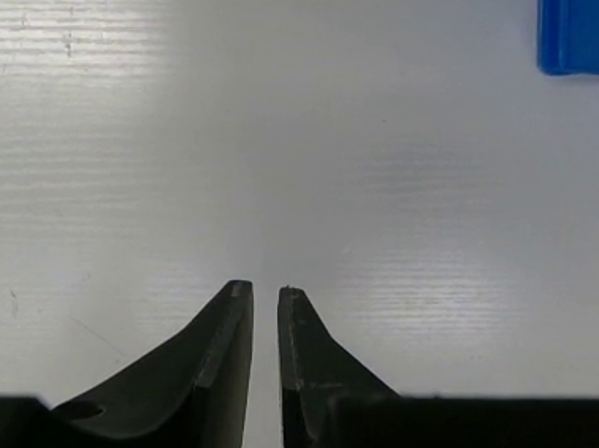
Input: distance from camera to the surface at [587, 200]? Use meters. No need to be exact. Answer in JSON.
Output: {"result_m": 0.35}
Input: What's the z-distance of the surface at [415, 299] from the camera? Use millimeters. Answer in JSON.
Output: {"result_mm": 347}
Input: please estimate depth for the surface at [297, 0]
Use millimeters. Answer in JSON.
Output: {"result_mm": 292}
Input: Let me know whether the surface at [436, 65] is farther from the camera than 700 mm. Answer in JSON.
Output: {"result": false}
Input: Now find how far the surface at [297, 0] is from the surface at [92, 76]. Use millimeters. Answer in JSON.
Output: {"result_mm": 101}
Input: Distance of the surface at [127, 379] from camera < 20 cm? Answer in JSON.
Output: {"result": true}
